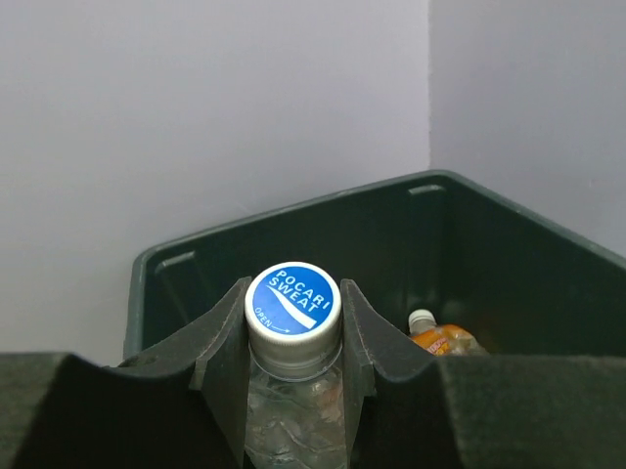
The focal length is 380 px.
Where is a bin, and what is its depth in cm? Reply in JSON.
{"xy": [428, 239], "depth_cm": 42.3}
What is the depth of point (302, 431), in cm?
13.2
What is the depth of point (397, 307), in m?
0.458
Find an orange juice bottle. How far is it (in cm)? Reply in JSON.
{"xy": [448, 339], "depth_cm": 39.1}
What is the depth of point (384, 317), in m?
0.459
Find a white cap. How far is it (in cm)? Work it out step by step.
Location: (291, 298)
Endpoints: (292, 262), (292, 380)
Size in the image = 380 - 262 = 118 px
Real size ≈ 3.7 cm
Depth = focal length × real size / size in the image = 380 × 3.7 / 118 = 11.9 cm
